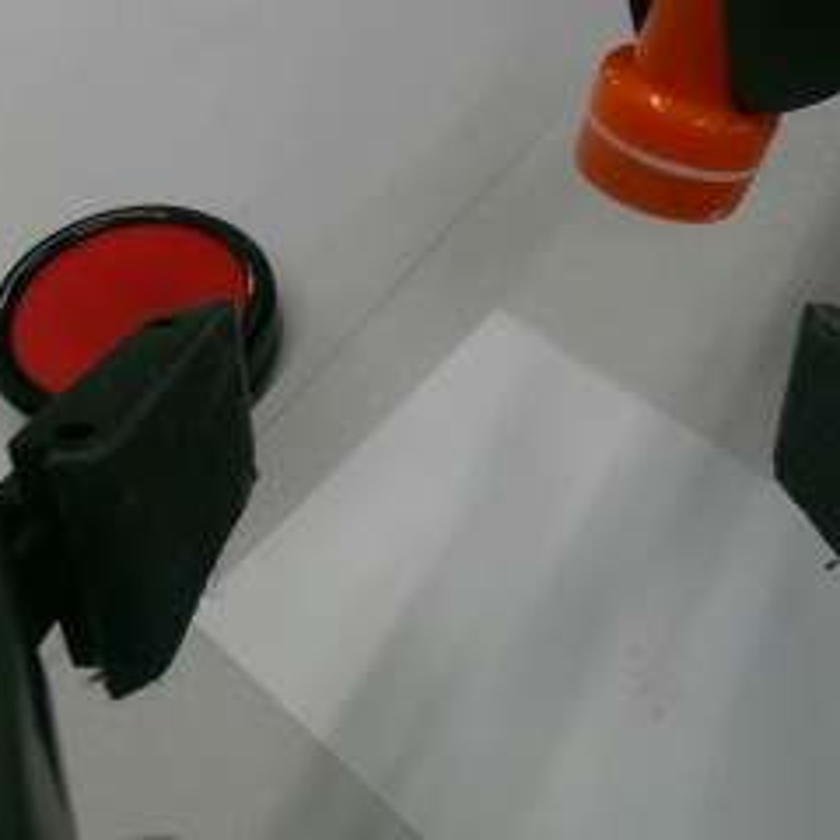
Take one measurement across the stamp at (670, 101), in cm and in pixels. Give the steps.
Real span ~ 2.3 cm
Opposite edges: (600, 67), (763, 148)
Span in pixels = sqrt((763 - 600)**2 + (148 - 67)**2) = 182 px
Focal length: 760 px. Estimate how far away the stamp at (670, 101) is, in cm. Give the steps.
Distance from the camera = focal length * real span / span in pixels = 760 * 2.3 / 182 = 9.6 cm
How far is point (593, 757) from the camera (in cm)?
14.3
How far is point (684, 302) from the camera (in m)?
0.203
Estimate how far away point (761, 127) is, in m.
0.093
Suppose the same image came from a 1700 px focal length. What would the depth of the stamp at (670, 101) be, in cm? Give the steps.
Distance from the camera = focal length * real span / span in pixels = 1700 * 2.3 / 182 = 21.5 cm
